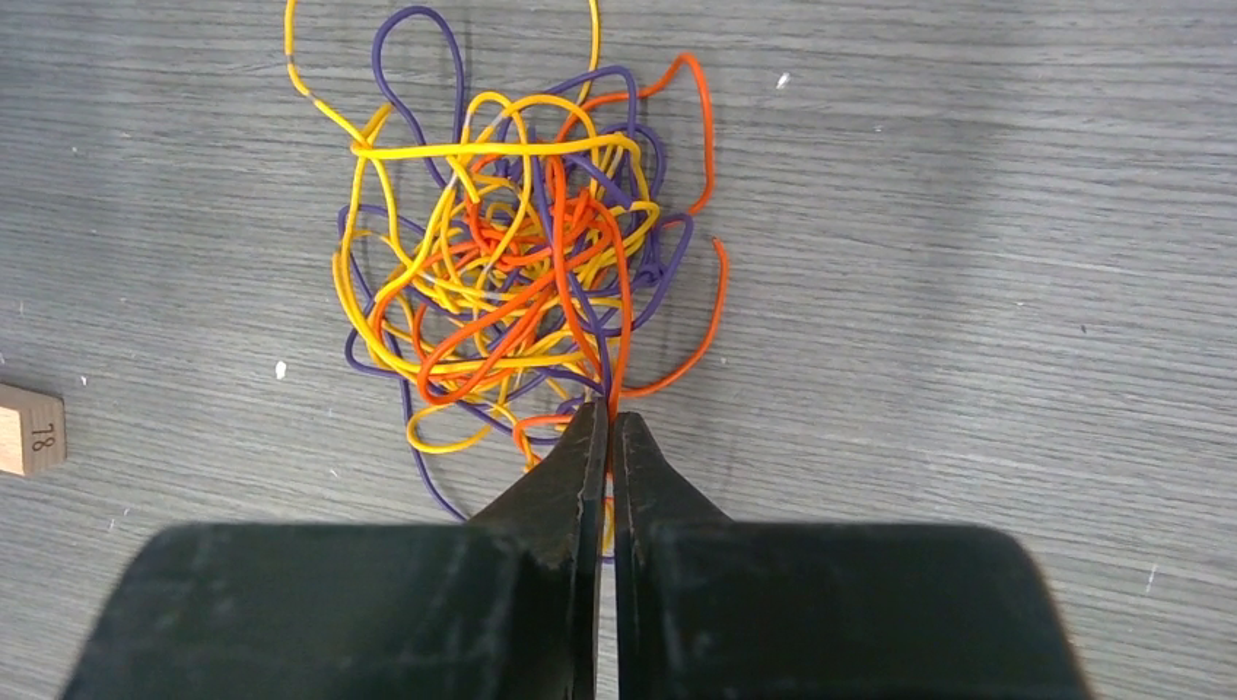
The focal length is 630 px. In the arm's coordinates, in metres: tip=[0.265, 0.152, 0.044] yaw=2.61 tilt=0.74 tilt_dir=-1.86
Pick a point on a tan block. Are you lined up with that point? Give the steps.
Tan block: pixel (32, 411)
Spot straight below the gripper: (635, 392)
Gap right in the image ≈ -0.207 m
Gap up in the image ≈ -0.016 m
Image right, in the arm's axes = (cos(yaw), sin(yaw)) = (cos(2.61), sin(2.61)) = (-0.862, 0.507)
Image up, in the arm's axes = (-sin(yaw), cos(yaw)) = (-0.507, -0.862)
Move = gap right · image right + gap up · image up = -0.207 · (-0.862, 0.507) + (-0.016) · (-0.507, -0.862) = (0.187, -0.091) m
Goal = tip + move = (0.265, 0.152) + (0.187, -0.091) = (0.452, 0.061) m
Distance to move = √(0.187² + (-0.091)²) = 0.208 m
Lined up (within 0.02 m)? 0.208 ≥ 0.02, so no
